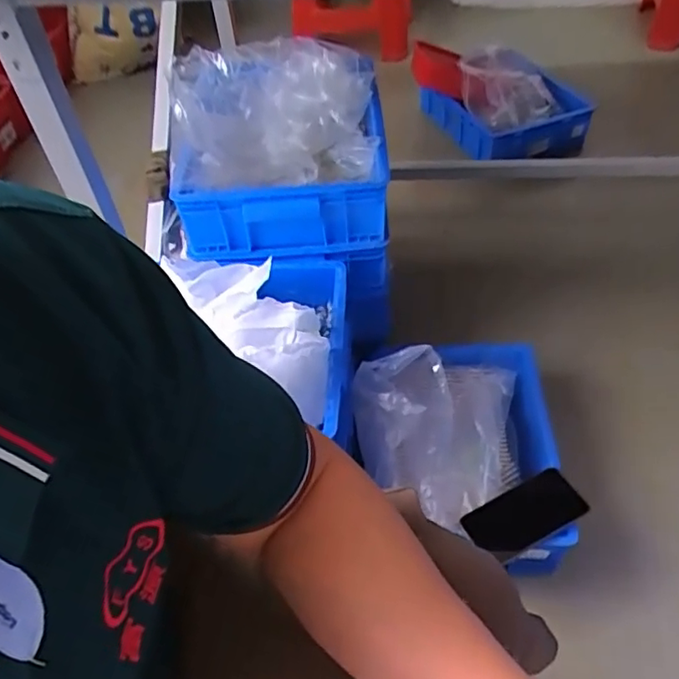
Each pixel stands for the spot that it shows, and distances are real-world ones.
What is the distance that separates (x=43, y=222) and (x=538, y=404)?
0.86 m

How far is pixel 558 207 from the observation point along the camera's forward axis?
130.5 centimetres

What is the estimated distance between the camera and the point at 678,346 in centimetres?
134.6

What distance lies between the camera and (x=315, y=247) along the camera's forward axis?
0.83 meters

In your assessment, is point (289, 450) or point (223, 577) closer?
point (289, 450)

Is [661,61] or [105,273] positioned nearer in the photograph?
[105,273]

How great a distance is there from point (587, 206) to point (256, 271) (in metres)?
0.87

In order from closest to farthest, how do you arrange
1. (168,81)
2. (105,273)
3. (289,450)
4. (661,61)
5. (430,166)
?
1. (105,273)
2. (289,450)
3. (168,81)
4. (430,166)
5. (661,61)

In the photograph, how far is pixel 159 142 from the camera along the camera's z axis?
99.9cm

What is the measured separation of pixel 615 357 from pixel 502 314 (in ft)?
0.99

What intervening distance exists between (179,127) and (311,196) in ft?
0.72

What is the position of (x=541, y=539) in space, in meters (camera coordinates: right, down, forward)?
(0.257, 0.255, 0.749)

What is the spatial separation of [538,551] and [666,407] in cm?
94.3

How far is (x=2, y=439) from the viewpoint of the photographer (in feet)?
0.64

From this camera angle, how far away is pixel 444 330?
4.744 feet

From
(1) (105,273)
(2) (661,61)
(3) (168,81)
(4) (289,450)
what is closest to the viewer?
(1) (105,273)

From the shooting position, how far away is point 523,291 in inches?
51.80

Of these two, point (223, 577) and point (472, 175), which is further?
point (472, 175)

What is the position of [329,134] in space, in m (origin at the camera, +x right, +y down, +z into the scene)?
(-0.016, -0.308, 0.884)

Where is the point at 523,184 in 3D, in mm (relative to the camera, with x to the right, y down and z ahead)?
(395, -333, 1261)

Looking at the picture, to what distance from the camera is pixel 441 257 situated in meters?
1.32

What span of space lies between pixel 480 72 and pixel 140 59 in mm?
915

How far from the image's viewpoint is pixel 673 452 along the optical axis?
1.57 metres
